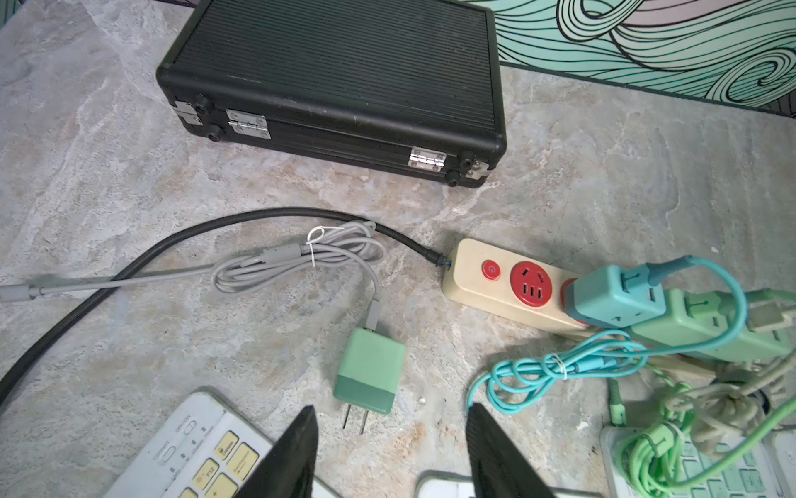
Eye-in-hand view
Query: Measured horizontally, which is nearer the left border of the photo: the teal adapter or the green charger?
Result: the green charger
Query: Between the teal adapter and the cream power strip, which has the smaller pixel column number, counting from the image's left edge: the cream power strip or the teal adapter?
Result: the cream power strip
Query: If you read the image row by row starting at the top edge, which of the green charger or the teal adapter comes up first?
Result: the teal adapter
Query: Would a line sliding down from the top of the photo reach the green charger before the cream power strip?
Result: no
